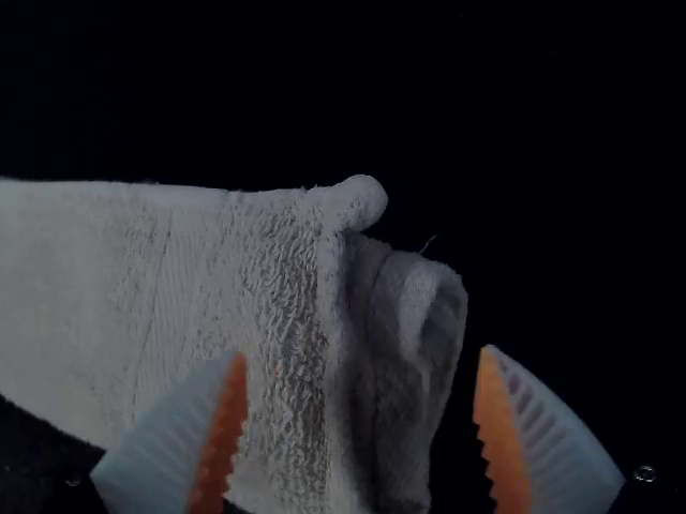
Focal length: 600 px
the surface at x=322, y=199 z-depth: 0.130 m
